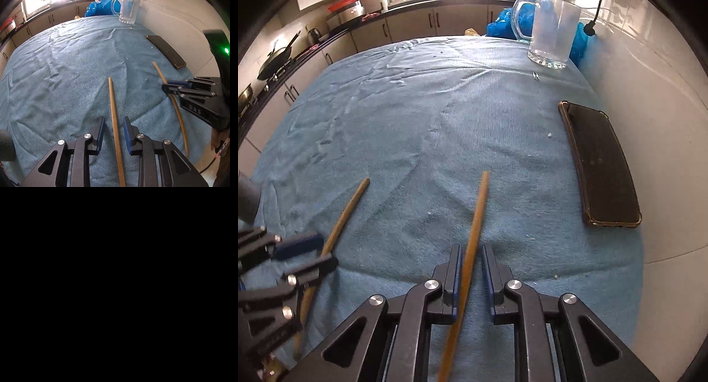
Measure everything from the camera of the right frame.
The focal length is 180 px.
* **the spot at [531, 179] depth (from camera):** 6.0 inches
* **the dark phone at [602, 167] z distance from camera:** 5.8 inches
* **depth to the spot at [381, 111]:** 7.5 inches
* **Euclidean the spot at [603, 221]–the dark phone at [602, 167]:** 2.3 inches
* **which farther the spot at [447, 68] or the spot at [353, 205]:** The spot at [447, 68]
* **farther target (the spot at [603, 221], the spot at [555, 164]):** The spot at [555, 164]
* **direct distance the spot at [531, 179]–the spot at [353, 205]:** 6.4 inches
